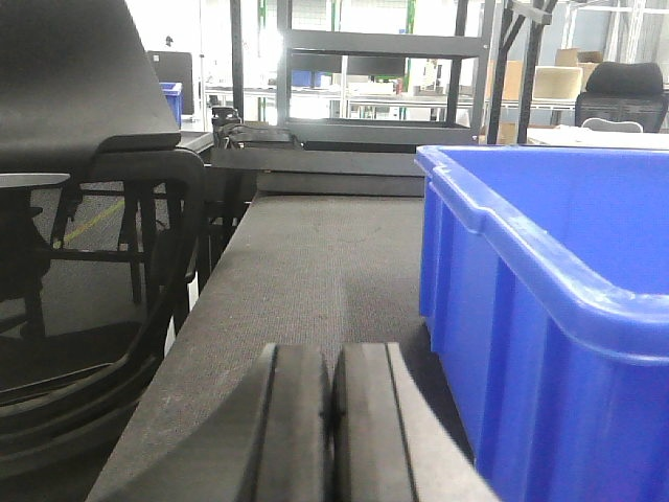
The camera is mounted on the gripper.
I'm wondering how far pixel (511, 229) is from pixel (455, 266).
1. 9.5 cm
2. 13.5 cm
2

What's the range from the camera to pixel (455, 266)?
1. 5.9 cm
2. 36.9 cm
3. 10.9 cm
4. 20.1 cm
2

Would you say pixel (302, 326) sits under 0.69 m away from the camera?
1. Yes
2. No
1

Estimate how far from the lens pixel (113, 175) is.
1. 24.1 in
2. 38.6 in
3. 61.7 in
1

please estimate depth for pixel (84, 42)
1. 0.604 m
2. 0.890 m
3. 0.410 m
1

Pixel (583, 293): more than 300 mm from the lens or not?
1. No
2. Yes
1

